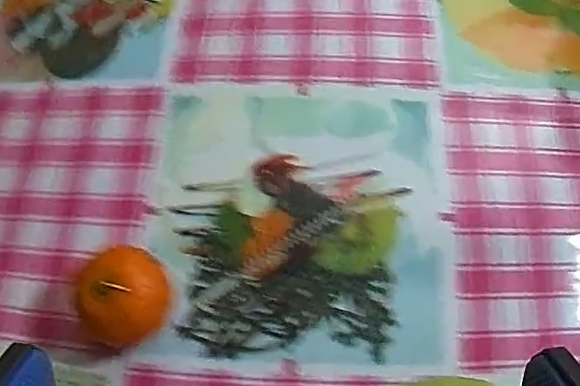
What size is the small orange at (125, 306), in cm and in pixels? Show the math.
Physical size: about 3.4 cm
Edge pixels: (108, 248), (137, 343)
Size in pixels = sqrt((137 - 108)^2 + (343 - 248)^2) = 99 px
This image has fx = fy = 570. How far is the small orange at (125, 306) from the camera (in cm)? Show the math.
Depth = focal length * physical size / size in pixels = 570 * 3.4 / 99 = 19.6 cm
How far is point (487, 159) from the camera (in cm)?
22.6
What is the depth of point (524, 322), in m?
0.194
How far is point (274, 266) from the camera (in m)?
0.210
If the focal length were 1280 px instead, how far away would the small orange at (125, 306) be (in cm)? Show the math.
Depth = focal length * physical size / size in pixels = 1280 * 3.4 / 99 = 44.0 cm
